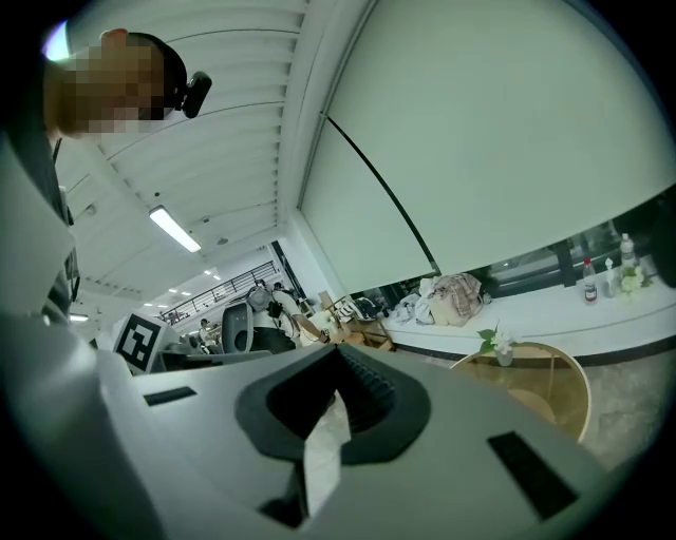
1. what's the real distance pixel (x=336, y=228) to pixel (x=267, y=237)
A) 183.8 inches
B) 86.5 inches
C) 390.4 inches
B) 86.5 inches
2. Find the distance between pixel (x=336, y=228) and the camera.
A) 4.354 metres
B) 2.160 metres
B) 2.160 metres
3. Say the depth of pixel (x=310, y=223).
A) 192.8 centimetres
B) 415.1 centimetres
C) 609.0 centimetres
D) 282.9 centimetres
D) 282.9 centimetres
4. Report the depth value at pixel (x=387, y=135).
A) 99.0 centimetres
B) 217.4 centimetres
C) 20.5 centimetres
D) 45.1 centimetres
A) 99.0 centimetres
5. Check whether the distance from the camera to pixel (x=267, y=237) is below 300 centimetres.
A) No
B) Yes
A) No
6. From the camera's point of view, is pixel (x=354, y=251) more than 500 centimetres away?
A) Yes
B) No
B) No
